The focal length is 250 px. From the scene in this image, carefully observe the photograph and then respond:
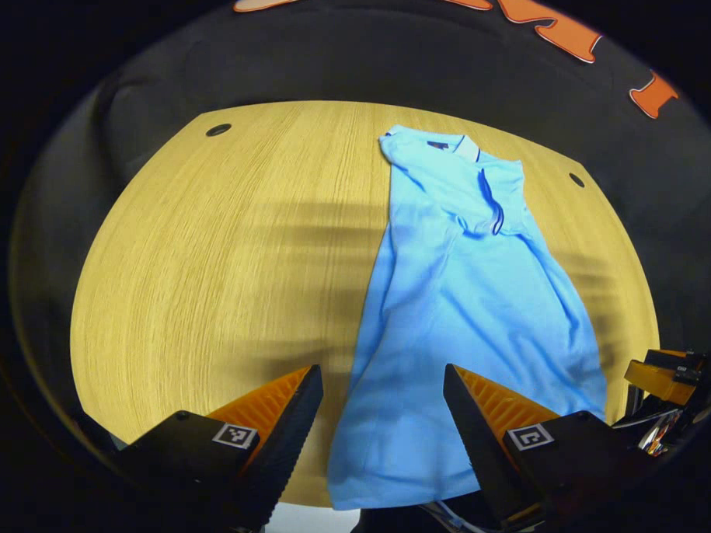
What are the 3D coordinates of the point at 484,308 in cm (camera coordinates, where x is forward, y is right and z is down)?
(23.7, 13.7, 5.1)

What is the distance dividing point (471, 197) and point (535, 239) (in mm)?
116

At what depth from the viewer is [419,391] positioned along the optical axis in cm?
19.5

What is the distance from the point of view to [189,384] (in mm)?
189

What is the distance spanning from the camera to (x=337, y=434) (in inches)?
6.79

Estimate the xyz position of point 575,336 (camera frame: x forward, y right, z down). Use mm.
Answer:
(212, 278, 100)

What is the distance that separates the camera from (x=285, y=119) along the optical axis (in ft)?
1.414

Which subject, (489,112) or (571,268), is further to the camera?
(489,112)

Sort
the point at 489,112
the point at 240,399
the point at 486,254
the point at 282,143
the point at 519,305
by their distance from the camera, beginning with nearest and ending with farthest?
the point at 240,399, the point at 519,305, the point at 486,254, the point at 282,143, the point at 489,112

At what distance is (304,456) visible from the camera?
163 millimetres

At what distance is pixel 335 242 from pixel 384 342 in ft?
0.445

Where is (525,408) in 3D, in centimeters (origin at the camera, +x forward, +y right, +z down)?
(7.6, 7.6, 7.4)

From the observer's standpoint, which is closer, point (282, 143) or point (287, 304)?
point (287, 304)

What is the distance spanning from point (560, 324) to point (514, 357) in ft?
0.306

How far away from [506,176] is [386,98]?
0.356 metres

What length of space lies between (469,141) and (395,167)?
204 millimetres

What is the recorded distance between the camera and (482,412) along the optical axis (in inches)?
3.19

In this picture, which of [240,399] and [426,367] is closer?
[240,399]

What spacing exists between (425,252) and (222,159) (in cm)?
38.3

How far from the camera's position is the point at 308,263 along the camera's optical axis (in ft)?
0.865

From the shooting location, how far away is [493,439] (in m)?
0.061

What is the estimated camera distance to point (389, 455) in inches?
6.29

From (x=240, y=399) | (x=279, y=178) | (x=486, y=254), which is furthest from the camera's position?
(x=279, y=178)
